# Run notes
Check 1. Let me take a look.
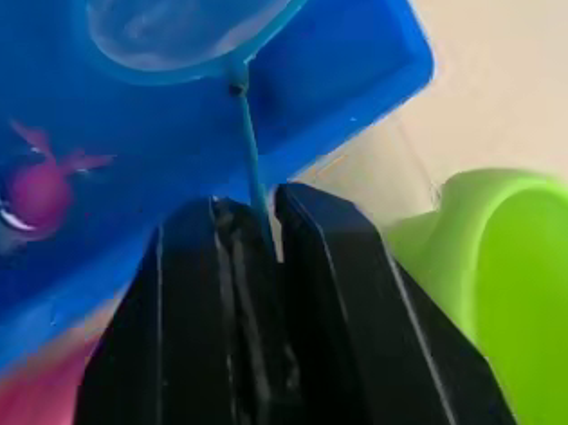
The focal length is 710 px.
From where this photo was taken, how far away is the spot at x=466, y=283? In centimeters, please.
22.7 centimetres.
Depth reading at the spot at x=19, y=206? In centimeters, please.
21.0 centimetres.
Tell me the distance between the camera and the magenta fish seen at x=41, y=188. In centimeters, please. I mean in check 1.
21.3 centimetres.
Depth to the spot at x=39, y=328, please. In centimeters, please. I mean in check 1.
15.7 centimetres.
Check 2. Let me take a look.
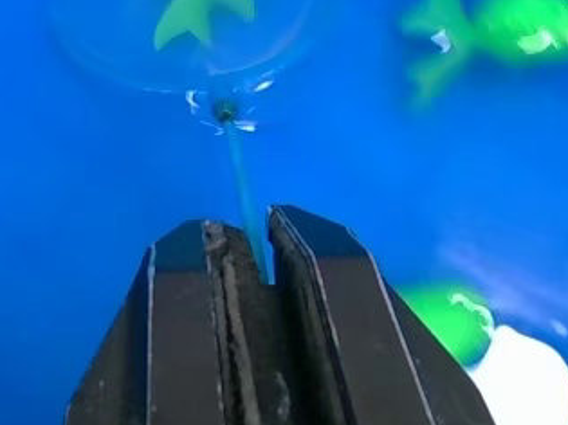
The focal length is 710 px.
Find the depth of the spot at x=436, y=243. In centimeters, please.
14.2 centimetres.
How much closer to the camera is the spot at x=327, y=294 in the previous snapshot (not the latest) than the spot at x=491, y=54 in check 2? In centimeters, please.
8.1 centimetres.
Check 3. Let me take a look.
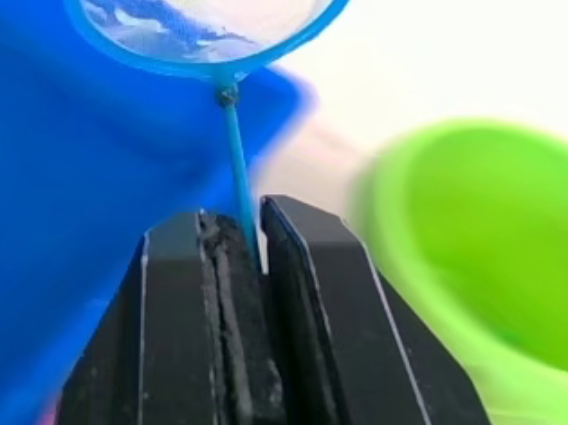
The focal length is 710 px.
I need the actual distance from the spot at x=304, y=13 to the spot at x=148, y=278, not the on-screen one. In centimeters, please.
11.4 centimetres.
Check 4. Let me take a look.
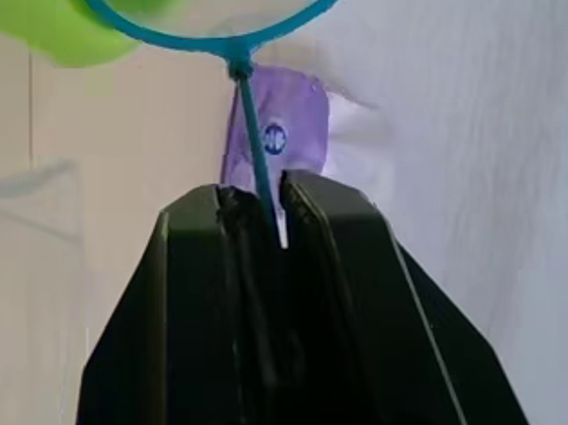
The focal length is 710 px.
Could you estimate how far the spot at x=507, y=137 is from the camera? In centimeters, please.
68.1 centimetres.
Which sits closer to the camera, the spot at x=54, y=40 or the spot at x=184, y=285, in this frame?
The spot at x=184, y=285.
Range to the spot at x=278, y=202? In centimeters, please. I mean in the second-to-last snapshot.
8.3 centimetres.
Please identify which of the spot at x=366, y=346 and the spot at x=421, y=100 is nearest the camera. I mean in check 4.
The spot at x=366, y=346.
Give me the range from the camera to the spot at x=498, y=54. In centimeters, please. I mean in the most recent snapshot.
66.0 centimetres.
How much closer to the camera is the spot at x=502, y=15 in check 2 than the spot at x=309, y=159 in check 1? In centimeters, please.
8.0 centimetres.
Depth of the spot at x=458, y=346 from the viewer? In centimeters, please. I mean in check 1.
6.7 centimetres.
